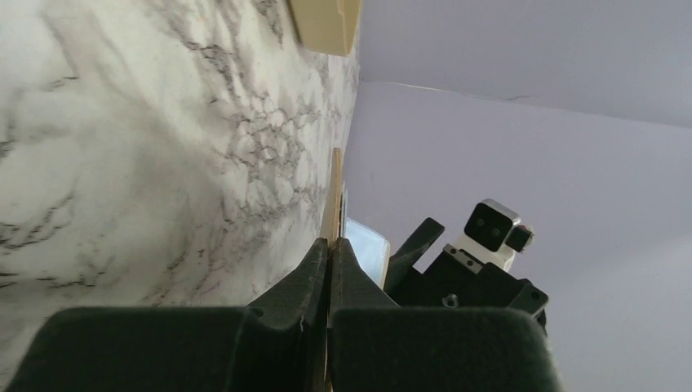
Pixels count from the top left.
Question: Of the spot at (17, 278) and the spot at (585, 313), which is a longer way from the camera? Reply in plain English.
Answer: The more distant is the spot at (585, 313).

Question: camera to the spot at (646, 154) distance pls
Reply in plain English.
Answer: Estimated at 83 centimeters.

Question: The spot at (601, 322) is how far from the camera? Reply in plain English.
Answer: The camera is 74 centimeters from the spot at (601, 322).

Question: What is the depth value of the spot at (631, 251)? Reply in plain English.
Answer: The spot at (631, 251) sits about 78 centimeters away.

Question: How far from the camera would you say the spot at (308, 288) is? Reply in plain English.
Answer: Somewhere near 9 centimeters.

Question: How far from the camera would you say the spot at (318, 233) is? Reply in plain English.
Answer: I'd say 64 centimeters.

